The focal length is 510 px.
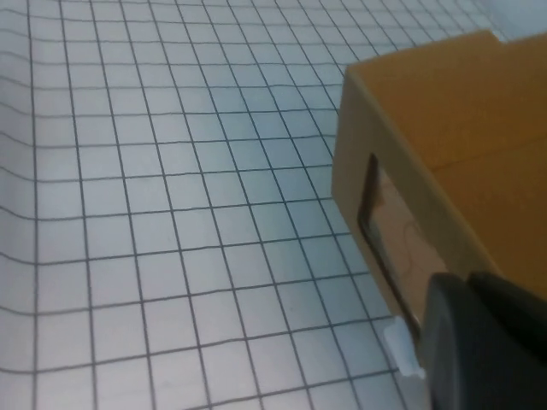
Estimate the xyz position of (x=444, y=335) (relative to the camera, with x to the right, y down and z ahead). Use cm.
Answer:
(3.1, 2.2, 9.1)

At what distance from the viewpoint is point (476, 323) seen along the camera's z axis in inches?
3.57

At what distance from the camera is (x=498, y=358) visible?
8.1 cm

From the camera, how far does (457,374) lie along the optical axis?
7.6 centimetres

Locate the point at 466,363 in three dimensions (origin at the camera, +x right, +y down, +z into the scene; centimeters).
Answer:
(3.0, 2.3, 7.9)

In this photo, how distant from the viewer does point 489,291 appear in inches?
4.06

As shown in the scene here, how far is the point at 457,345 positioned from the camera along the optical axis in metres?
0.085

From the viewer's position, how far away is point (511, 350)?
85 millimetres

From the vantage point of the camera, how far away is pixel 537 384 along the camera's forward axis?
7.5cm

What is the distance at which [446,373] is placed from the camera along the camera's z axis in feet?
0.258

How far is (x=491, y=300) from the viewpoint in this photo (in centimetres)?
10.0
